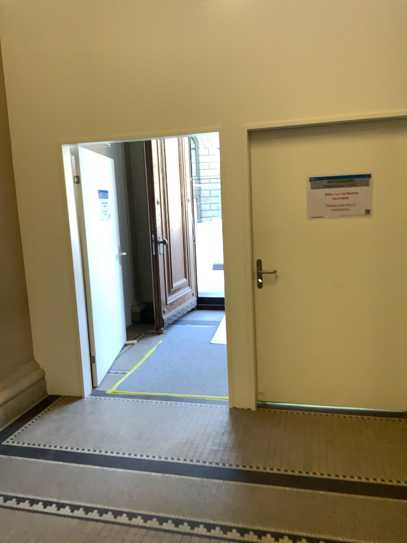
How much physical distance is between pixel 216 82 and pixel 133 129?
673 millimetres

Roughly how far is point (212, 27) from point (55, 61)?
1.19 metres

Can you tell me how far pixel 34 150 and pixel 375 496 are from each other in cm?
322

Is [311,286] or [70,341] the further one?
[70,341]

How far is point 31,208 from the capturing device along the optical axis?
3.53 metres

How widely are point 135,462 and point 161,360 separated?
1700 mm

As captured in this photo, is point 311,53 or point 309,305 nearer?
point 311,53

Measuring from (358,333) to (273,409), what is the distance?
0.84 meters

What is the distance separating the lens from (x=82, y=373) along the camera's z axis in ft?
12.1

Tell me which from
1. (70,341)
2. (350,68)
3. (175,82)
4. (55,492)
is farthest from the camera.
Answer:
(70,341)

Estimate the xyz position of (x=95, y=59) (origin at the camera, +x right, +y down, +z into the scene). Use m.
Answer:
(-0.77, -1.48, 3.23)

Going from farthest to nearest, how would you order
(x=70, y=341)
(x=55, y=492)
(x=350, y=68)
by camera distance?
(x=70, y=341)
(x=350, y=68)
(x=55, y=492)

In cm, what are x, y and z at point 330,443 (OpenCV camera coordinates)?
(80, 111, 282)

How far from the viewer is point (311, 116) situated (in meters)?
2.92

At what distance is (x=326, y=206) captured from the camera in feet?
10.1

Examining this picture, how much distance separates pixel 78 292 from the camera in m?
3.64

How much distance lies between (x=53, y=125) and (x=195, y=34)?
124 cm

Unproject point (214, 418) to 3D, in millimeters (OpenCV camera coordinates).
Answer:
(82, 1086, 3217)

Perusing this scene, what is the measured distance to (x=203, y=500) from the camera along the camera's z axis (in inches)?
92.0

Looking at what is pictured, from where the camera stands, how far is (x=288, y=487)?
95.0 inches

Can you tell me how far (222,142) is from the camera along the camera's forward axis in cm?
310

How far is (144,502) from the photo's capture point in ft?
7.66

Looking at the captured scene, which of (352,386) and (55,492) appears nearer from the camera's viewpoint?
(55,492)
